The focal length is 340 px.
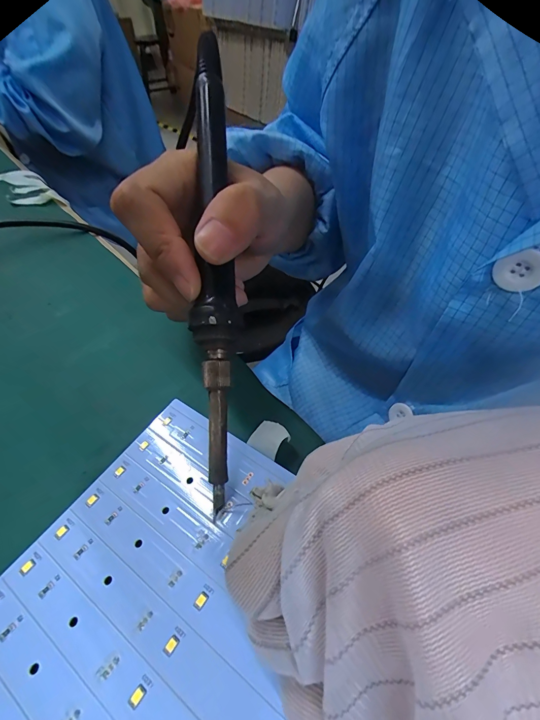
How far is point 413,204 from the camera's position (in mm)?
196

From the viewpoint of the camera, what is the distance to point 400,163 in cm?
18.7

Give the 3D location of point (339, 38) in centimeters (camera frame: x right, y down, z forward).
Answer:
(4.0, -18.6, 19.7)

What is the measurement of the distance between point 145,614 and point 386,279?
0.702 feet

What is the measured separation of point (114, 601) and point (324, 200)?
0.282 m

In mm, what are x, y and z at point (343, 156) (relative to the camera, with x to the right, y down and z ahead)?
(50, -140, 235)

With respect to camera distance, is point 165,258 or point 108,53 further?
point 108,53

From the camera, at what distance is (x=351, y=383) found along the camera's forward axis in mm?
312

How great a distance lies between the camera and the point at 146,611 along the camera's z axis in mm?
124

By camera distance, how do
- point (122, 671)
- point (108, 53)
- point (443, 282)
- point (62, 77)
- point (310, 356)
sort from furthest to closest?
point (108, 53), point (62, 77), point (310, 356), point (443, 282), point (122, 671)

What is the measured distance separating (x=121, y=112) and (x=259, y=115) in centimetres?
61.4

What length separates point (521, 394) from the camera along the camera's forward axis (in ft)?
0.607

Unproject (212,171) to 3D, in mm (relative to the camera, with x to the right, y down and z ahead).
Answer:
(-25, -82, 149)

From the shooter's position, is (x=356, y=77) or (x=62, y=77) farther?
(x=62, y=77)

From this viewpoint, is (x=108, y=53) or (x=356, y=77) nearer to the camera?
(x=356, y=77)

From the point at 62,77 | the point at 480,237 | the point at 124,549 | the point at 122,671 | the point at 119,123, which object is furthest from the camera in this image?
the point at 119,123

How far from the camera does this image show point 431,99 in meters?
0.173

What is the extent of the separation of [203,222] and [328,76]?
157 mm

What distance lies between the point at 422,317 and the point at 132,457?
0.180 meters

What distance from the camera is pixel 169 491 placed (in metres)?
0.151

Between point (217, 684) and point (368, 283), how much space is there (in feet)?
0.701

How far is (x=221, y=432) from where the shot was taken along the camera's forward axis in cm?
14.2

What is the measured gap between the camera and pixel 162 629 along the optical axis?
12.0 centimetres
